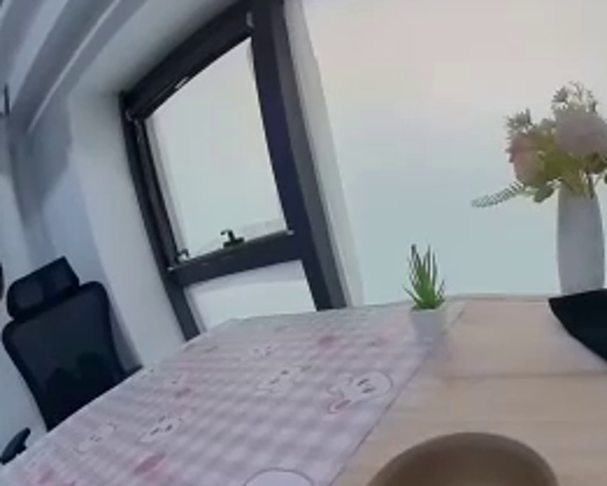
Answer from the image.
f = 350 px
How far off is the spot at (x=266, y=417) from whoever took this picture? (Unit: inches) Somewhere near 17 inches.
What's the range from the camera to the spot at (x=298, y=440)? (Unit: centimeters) 34 centimeters, roughly.
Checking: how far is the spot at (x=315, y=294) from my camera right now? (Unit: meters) Maybe 1.27 meters.
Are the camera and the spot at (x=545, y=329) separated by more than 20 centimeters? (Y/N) Y
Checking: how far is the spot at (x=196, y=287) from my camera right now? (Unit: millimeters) The camera is 1808 millimeters from the spot at (x=196, y=287).
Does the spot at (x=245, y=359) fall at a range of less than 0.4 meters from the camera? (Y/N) N
